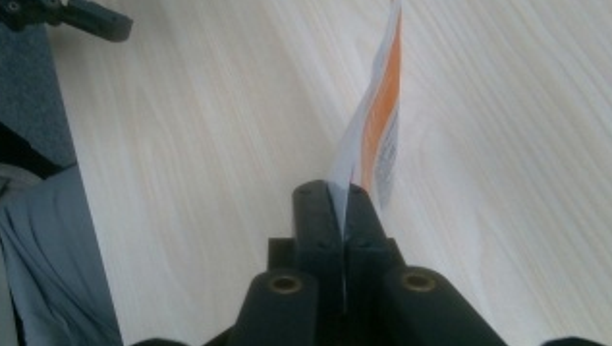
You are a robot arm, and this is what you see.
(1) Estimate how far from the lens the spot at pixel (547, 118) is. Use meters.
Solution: 0.29 m
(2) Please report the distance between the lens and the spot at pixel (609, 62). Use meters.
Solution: 0.30 m
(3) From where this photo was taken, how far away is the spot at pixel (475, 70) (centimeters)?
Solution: 31 cm
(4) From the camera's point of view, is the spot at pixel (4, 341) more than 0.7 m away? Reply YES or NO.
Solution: NO
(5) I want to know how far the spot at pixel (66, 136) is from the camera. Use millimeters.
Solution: 1022 mm
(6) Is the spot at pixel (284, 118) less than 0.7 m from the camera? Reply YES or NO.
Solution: YES
